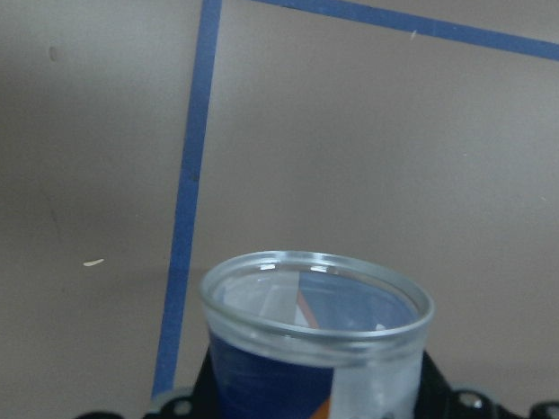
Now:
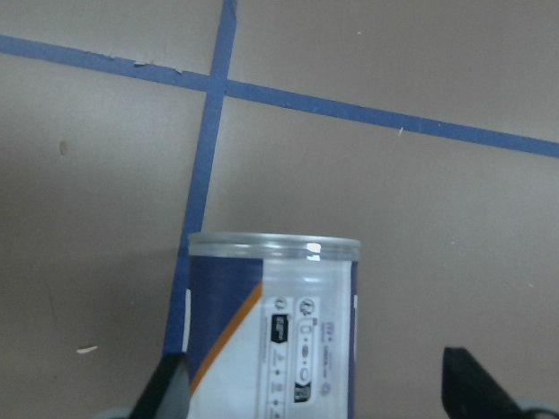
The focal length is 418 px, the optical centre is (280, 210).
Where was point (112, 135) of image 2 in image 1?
[105, 39]
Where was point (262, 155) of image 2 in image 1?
[266, 60]
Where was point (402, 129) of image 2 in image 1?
[414, 32]
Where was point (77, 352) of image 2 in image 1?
[84, 265]
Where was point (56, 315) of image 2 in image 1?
[59, 228]
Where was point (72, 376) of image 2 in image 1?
[80, 288]
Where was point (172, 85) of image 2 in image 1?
out of view
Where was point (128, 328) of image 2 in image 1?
[134, 241]
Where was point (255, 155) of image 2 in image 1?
[258, 60]
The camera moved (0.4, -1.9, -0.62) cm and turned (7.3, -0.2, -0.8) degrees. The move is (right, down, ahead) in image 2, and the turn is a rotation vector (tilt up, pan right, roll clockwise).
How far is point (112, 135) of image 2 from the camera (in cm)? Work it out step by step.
In image 1: (105, 39)
Lens distortion: small
Corrected for the turn = (105, 39) rotated by (-7.3, 0.2, 0.8) degrees = (116, 96)
Disparity in y = 96 - 135 = -39 px
Pixels from centre = 96 - 210 = -114 px
Depth = (focal length × move down - pixels from centre × move ahead) / disparity = (418 × (-1.9) - (-114) × (-0.62)) / (-39) = (-794.2 - 70.68) / (-39) = -864.88 / (-39) = 22.2 cm
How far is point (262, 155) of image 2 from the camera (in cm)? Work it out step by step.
In image 1: (266, 60)
Lens distortion: small
Corrected for the turn = (266, 60) rotated by (-7.3, 0.2, 0.8) degrees = (270, 118)
Disparity in y = 118 - 155 = -37 px
Pixels from centre = 118 - 210 = -92 px
Depth = (focal length × move down - pixels from centre × move ahead) / disparity = (418 × (-1.9) - (-92) × (-0.62)) / (-37) = (-794.2 - 57.04) / (-37) = -851.24 / (-37) = 23.0 cm
